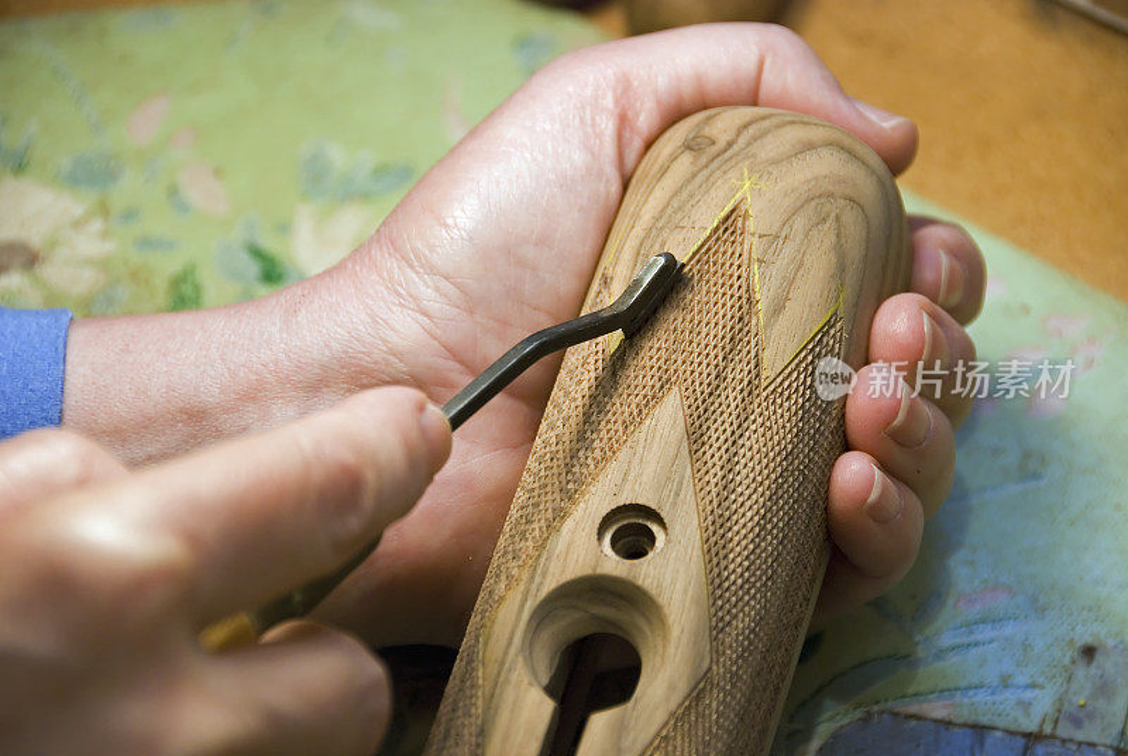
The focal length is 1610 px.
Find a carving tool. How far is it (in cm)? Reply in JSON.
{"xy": [463, 411], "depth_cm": 28.0}
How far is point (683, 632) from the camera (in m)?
0.28
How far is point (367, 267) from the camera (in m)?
0.36
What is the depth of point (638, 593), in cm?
28.2
